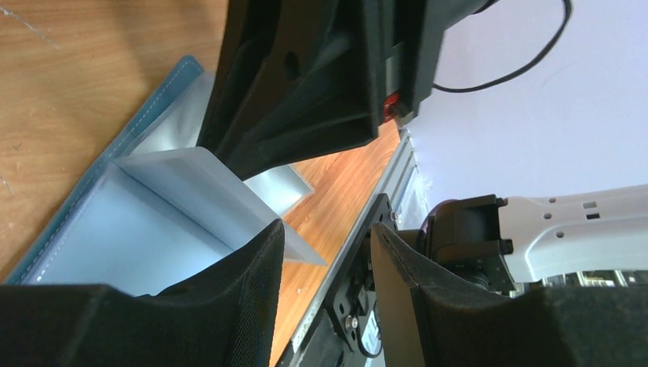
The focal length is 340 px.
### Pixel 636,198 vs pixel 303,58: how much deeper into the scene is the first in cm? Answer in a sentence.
Measured from the camera, pixel 636,198 sits behind pixel 303,58 by 14.6 cm.

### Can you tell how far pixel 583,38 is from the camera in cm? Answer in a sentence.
Pixel 583,38 appears at a camera distance of 45.4 cm.

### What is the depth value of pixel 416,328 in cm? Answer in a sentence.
Seen from the camera, pixel 416,328 lies at a depth of 6.9 cm.

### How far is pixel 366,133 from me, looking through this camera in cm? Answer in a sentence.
The estimated depth of pixel 366,133 from the camera is 15.4 cm.

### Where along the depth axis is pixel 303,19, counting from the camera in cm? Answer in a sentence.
From the look of it, pixel 303,19 is 9.3 cm from the camera.

